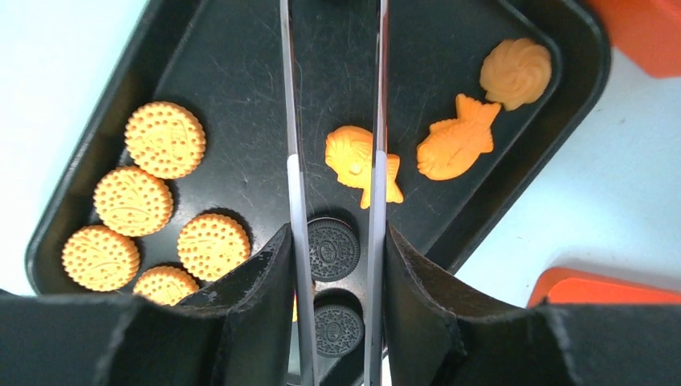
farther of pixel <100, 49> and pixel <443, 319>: Pixel <100, 49>
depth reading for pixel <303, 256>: 5.0 inches
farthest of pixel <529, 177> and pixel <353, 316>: Pixel <353, 316>
